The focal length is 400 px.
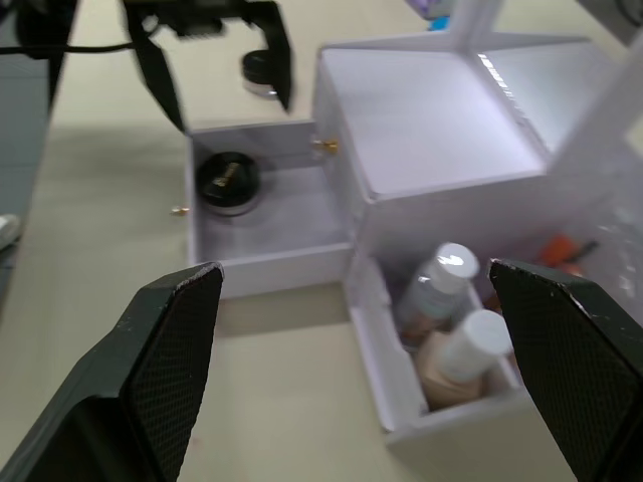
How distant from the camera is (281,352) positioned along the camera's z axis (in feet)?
0.947

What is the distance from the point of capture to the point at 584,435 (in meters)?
0.067

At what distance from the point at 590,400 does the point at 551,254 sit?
257 mm

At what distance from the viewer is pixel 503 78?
12.26 inches

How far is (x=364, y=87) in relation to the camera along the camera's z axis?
287 millimetres

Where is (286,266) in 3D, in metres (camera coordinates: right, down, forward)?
(-0.025, 0.020, 0.279)

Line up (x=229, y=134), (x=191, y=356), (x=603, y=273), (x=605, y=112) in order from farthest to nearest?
(x=229, y=134) > (x=603, y=273) > (x=605, y=112) > (x=191, y=356)

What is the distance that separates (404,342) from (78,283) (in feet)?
0.816

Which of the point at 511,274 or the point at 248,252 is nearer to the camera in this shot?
the point at 511,274

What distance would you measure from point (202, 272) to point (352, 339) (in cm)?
22.5

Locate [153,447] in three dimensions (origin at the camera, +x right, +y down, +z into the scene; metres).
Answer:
(-0.027, 0.033, 0.062)

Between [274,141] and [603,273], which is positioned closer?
[603,273]

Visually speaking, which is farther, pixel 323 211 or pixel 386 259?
pixel 323 211

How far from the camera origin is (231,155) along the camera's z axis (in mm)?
334

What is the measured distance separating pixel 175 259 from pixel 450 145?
0.228m

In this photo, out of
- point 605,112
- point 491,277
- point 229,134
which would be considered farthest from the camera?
point 229,134

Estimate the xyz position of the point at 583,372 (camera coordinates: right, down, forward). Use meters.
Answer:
(0.045, 0.023, 0.068)

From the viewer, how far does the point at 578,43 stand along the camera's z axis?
357mm

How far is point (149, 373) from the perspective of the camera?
0.200ft

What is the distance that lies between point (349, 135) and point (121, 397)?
0.745 feet

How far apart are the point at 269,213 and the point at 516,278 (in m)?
0.267

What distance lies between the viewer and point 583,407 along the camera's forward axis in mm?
68

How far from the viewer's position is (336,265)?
11.64 inches
